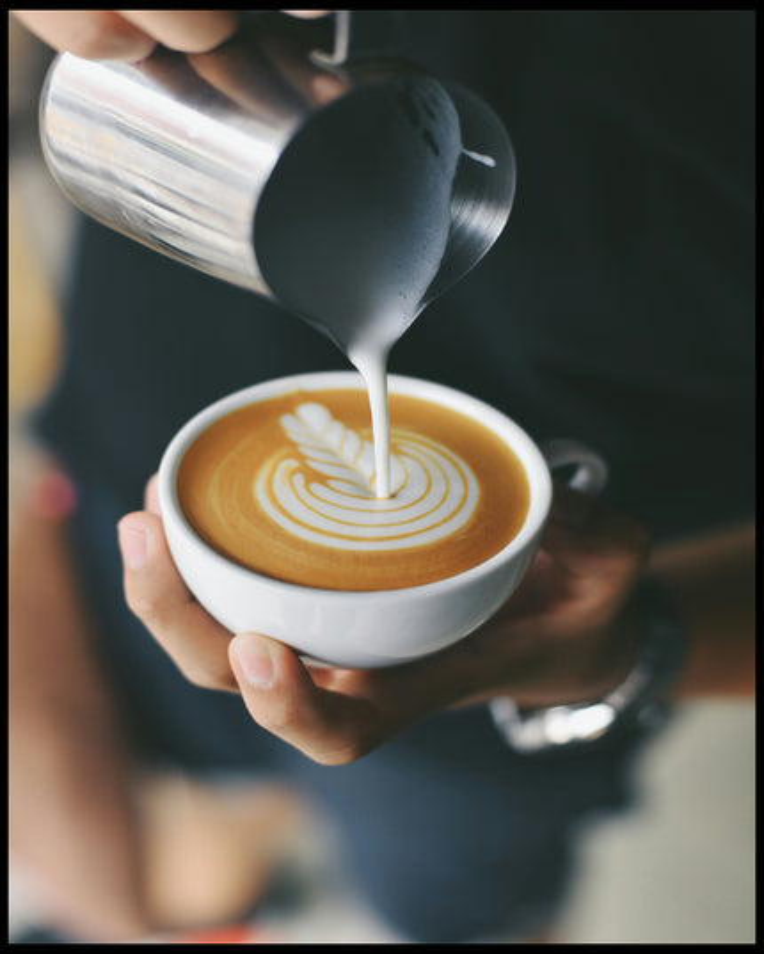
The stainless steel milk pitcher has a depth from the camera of 0.304 m.
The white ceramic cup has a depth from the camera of 0.348 m.
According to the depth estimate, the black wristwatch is 0.475 m from the camera.
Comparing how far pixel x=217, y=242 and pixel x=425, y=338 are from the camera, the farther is pixel x=425, y=338.
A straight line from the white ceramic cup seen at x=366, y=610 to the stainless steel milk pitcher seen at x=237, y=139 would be 0.125 m long.
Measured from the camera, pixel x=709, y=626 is 0.496 m away.
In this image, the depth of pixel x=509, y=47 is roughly 0.481 m.
